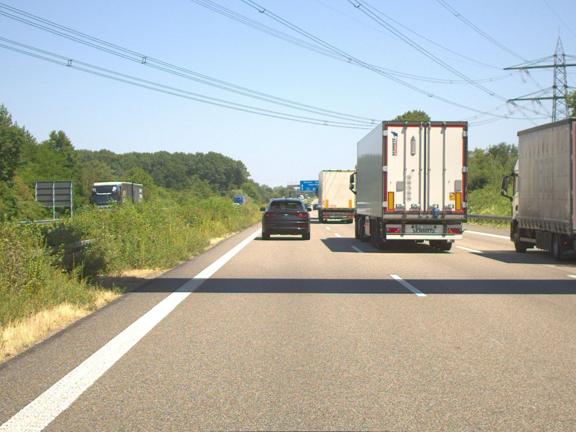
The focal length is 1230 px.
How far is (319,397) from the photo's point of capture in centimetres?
984

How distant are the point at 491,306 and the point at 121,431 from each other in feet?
36.2

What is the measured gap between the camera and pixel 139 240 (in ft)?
96.1

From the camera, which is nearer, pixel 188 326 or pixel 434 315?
pixel 188 326

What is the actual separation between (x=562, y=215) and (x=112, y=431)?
2580cm

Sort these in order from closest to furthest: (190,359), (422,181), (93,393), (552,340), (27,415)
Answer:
(27,415)
(93,393)
(190,359)
(552,340)
(422,181)

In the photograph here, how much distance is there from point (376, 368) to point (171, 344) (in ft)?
9.12

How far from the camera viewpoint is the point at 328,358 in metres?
12.1

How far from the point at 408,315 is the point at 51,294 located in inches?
196

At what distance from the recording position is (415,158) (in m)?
36.4

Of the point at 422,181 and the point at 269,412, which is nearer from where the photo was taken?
the point at 269,412

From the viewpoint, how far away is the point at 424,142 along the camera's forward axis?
119 ft

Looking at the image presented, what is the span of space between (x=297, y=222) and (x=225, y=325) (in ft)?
109

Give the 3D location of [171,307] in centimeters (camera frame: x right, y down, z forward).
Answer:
(-169, 132, 1795)

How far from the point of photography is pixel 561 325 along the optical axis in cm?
1562

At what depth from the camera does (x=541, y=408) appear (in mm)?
9268

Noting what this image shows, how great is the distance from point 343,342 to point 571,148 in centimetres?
1966

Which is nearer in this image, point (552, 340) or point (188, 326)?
point (552, 340)

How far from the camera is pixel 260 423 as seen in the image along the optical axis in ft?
28.3

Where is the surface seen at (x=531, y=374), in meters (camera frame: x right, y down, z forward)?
(2.19, 1.42, 11.06)

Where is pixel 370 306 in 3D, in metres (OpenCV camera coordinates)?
(1.23, 1.34, 18.38)

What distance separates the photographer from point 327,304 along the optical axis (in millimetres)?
18752

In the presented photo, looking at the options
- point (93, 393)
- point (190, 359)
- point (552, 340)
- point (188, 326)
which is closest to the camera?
point (93, 393)
